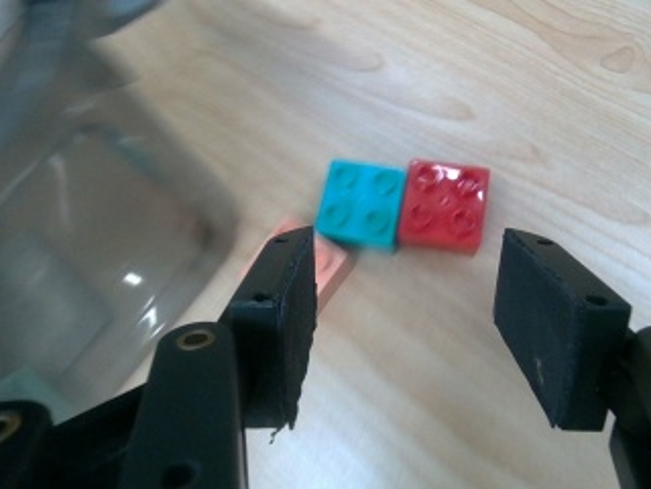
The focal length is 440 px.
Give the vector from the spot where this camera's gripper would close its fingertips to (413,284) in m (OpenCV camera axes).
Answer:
(0.018, 0.010, 0.070)

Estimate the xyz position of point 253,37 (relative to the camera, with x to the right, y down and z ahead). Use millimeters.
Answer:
(-36, -105, 229)

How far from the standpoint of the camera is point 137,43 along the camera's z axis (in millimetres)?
244

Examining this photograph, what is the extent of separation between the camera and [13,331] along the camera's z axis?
0.214 m

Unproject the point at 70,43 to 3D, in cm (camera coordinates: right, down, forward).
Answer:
(-13.9, -11.0, 25.4)

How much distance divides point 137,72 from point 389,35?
0.434 feet

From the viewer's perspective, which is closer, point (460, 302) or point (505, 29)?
point (460, 302)

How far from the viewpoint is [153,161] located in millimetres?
222

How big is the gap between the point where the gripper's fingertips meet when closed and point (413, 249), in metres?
0.076

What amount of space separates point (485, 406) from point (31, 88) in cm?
27.7

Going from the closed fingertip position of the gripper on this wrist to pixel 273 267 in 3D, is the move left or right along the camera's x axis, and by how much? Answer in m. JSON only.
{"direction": "left", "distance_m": 0.028}

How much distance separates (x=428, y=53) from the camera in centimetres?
20.4

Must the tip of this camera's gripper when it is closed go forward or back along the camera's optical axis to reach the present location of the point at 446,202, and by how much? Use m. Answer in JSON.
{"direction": "forward", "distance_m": 0.056}

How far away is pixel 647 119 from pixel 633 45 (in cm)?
3.6

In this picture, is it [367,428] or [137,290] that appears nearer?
[367,428]

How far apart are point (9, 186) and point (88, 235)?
5.6 cm

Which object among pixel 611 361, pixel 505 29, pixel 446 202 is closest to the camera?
pixel 611 361

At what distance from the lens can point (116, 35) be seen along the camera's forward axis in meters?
0.248

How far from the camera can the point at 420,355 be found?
0.571 feet

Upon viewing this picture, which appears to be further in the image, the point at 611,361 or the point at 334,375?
the point at 334,375

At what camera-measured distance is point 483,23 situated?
0.663 ft

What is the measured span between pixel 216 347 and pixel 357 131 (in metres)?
0.154

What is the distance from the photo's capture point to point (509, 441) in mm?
160

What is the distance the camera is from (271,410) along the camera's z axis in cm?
7.9

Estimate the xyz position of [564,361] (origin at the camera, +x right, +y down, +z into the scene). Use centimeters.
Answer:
(4.1, 2.0, 7.2)

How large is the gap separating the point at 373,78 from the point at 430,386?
0.461 feet

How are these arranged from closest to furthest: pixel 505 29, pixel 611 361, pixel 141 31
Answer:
pixel 611 361, pixel 505 29, pixel 141 31
